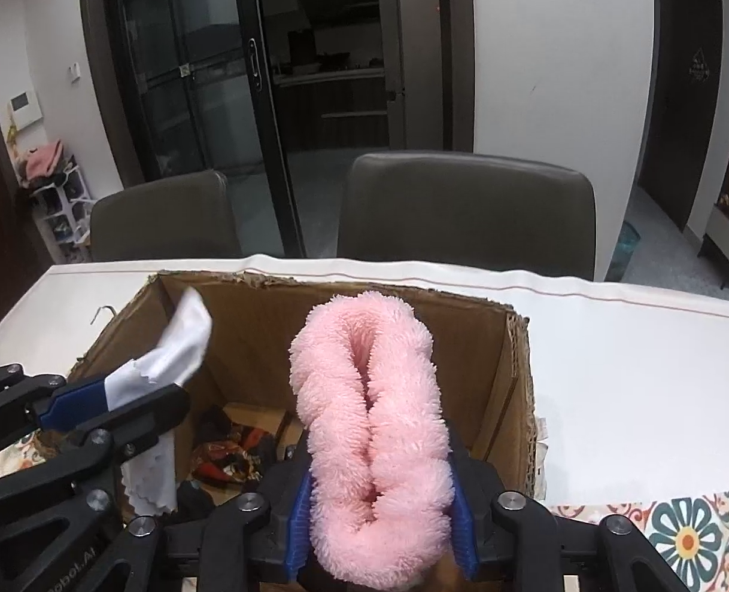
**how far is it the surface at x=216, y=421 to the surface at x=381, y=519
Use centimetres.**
24.0 cm

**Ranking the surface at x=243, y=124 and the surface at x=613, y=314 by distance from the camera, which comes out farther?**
the surface at x=243, y=124

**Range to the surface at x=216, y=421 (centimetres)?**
27.3 cm

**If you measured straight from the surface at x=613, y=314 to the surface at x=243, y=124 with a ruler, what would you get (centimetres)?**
142.3 cm

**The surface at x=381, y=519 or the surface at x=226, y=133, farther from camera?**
the surface at x=226, y=133

